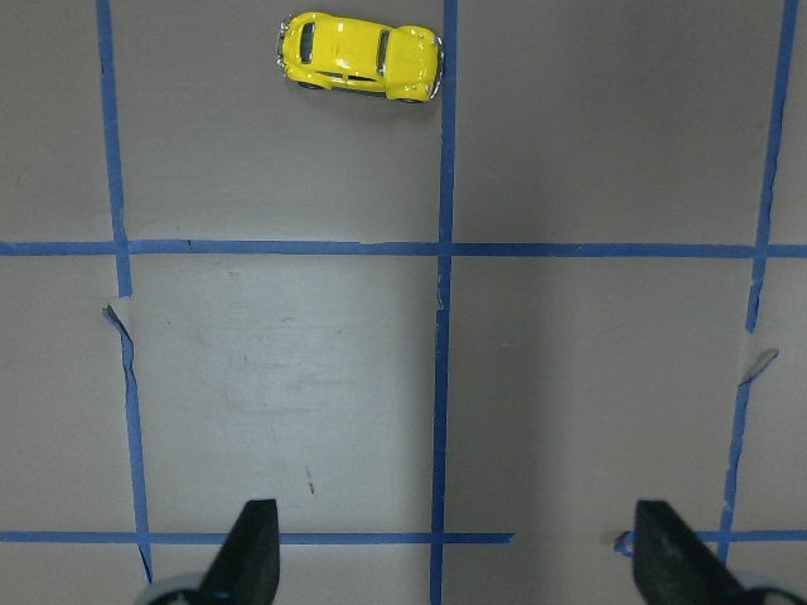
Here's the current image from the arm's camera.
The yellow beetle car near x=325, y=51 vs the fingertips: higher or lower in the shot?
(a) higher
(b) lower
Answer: (a) higher
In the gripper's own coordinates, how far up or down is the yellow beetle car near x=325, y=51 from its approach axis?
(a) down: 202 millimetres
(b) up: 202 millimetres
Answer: (b) up: 202 millimetres
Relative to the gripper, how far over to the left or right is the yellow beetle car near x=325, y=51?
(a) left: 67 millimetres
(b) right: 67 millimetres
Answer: (a) left: 67 millimetres
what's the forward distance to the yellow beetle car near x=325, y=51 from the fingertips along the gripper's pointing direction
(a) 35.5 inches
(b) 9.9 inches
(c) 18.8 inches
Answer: (b) 9.9 inches
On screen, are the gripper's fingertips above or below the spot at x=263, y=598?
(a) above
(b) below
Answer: (a) above
